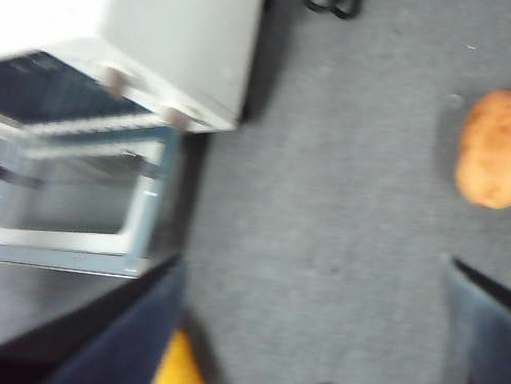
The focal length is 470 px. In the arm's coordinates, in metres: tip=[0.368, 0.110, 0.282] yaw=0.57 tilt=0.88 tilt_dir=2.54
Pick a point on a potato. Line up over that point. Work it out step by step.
Potato: at (505, 148)
Going straight down, the gripper lands at: (464, 343)
Offset right in the image ≈ 0.051 m
Offset up in the image ≈ 0.124 m
Image right, in the arm's axes = (cos(yaw), sin(yaw)) = (cos(0.57), sin(0.57)) = (0.842, 0.540)
Image up, in the arm's axes = (-sin(yaw), cos(yaw)) = (-0.540, 0.842)
Move = offset right × image right + offset up × image up = 0.051 × (0.842, 0.540) + 0.124 × (-0.540, 0.842) = (-0.024, 0.132) m
Goal = tip + move = (0.368, 0.110) + (-0.024, 0.132) = (0.344, 0.242) m
Distance to move = √((-0.024)² + 0.132²) = 0.134 m
Lined up to begin with (within 0.02 m)? 0.134 ≥ 0.02, so no
